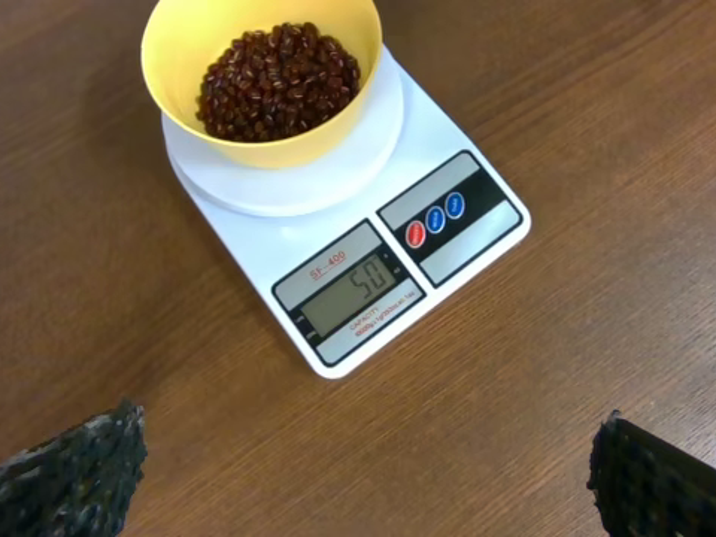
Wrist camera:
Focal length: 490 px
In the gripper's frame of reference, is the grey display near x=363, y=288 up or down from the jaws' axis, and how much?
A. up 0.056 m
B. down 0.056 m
B
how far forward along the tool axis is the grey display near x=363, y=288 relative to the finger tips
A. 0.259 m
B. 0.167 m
B
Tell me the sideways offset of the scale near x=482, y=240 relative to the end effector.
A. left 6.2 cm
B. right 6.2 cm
B
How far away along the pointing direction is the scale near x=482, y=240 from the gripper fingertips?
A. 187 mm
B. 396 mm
A
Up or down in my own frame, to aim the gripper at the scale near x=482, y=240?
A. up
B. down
B
